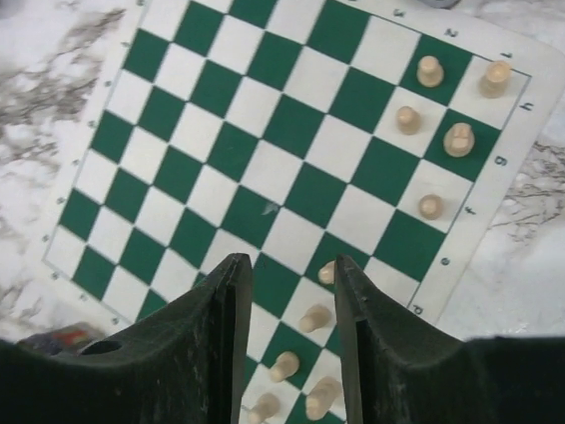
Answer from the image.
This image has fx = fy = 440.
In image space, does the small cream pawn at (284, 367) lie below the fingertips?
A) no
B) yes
B)
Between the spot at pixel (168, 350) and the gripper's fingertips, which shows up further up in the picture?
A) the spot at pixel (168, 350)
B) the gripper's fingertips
B)
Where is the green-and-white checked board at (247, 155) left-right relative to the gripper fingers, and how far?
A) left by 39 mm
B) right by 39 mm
A)
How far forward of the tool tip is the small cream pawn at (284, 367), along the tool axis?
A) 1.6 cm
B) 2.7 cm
B)
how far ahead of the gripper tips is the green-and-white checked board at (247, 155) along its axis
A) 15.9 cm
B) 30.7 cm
A)
